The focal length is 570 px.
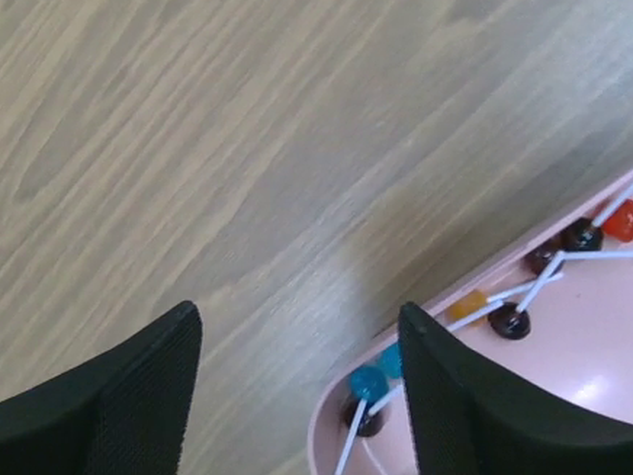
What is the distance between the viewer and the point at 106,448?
0.275ft

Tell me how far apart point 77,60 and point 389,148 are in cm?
15.4

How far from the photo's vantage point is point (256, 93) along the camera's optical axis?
241 mm

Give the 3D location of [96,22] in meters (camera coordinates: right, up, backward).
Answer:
(-0.102, 0.099, -0.262)

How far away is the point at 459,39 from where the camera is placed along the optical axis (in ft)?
0.709

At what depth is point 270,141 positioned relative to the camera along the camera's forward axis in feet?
0.791

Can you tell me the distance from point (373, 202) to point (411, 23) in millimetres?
71

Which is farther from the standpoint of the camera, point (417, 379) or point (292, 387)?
point (292, 387)

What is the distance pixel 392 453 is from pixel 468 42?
16.6 cm

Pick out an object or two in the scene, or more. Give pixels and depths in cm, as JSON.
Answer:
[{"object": "candies", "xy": [582, 236], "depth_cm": 19.3}, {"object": "oblong pink tray", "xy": [334, 449], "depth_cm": 21.7}]

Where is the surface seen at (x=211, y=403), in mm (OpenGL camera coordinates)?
(-48, -75, -257)

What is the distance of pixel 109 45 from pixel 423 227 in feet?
0.541

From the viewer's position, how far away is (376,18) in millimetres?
225

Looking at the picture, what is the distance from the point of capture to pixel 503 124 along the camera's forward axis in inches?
8.41

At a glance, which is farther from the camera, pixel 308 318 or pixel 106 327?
pixel 106 327

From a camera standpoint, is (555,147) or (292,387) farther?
(292,387)

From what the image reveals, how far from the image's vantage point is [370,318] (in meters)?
0.234

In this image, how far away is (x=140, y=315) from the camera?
0.265 meters
